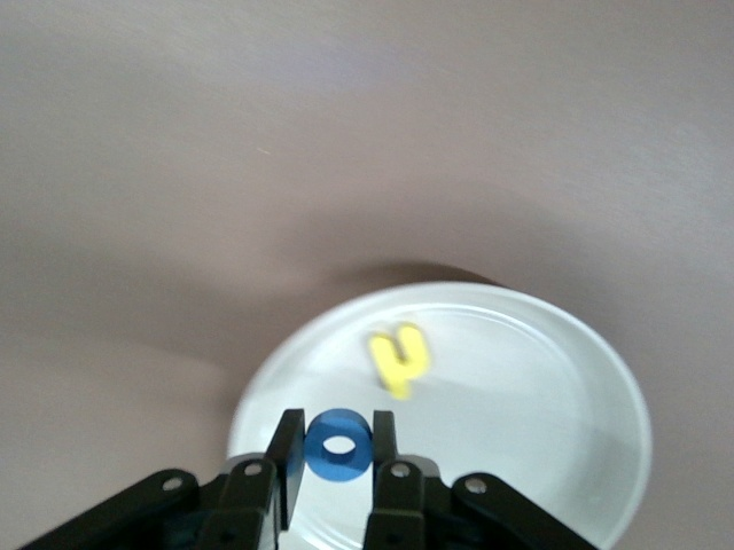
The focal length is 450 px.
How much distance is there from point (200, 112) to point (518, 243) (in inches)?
5.90

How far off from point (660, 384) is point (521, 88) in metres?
0.163

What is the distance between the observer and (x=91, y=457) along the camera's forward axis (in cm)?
23.7

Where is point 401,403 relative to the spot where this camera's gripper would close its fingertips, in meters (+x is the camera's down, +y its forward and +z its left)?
(0.003, 0.055, -0.027)

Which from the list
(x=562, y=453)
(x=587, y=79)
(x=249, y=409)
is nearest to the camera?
(x=587, y=79)

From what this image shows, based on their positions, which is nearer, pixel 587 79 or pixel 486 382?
pixel 587 79

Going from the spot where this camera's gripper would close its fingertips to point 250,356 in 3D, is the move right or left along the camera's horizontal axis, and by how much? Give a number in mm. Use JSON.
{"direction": "left", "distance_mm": 48}

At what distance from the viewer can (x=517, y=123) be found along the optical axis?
18.7 centimetres

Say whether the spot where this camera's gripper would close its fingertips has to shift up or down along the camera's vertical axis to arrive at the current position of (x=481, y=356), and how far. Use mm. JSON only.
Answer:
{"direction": "up", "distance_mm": 22}

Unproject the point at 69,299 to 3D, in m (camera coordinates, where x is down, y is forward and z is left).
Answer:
(0.011, 0.210, 0.143)

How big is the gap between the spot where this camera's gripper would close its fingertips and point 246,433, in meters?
0.067

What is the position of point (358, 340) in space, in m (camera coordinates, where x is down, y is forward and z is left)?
(0.030, 0.207, 0.005)

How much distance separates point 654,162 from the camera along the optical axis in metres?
0.192

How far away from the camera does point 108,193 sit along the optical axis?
7.66 inches

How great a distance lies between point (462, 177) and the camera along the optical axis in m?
0.193

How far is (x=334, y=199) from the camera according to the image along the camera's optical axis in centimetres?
19.6

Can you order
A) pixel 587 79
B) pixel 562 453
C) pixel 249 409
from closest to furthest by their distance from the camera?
pixel 587 79, pixel 249 409, pixel 562 453

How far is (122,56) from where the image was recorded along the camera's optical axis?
0.585 ft

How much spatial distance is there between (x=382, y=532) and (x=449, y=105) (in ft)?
0.521

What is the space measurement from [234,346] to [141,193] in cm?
8.2

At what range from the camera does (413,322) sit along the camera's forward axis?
0.671ft

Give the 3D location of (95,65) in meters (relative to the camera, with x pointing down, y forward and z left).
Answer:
(-0.086, 0.179, 0.112)

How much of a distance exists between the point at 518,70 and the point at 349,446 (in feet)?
0.535

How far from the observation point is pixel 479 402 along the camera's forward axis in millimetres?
220

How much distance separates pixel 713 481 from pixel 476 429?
14.0cm

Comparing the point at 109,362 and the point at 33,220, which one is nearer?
the point at 33,220
